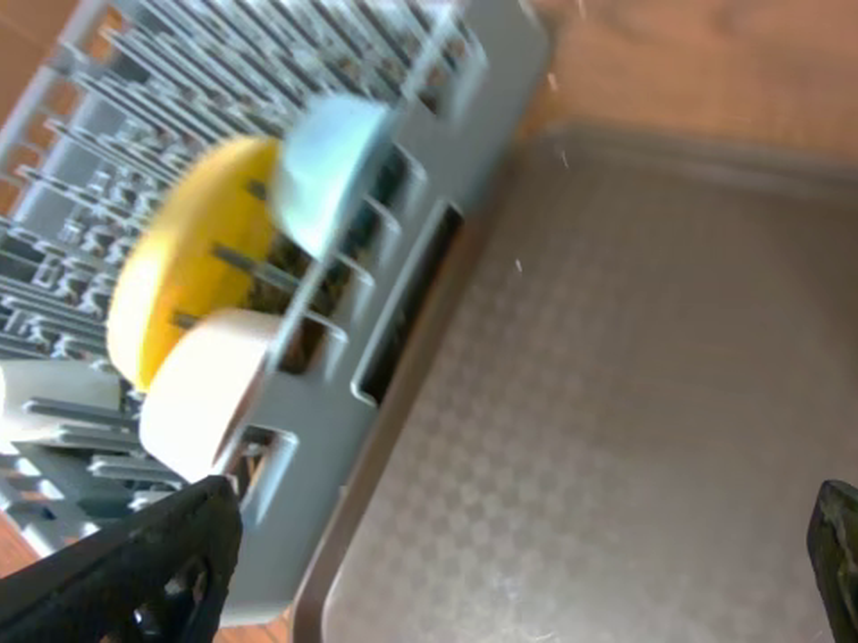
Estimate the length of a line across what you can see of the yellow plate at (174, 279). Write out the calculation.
Physical size ≈ 16.8 cm
Edge pixels: (125, 378), (270, 140)
Size in the image = sqrt((270 - 125)^2 + (378 - 140)^2) = 279 px
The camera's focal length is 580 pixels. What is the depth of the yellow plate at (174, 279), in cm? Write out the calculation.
Distance = focal length * physical size / size in the image = 580 * 16.8 / 279 = 34.9 cm
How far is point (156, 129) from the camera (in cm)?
62.7
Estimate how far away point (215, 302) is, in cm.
37.1
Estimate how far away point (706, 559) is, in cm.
29.7
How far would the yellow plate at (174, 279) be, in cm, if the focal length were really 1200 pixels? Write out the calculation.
Distance = focal length * physical size / size in the image = 1200 * 16.8 / 279 = 72.3 cm
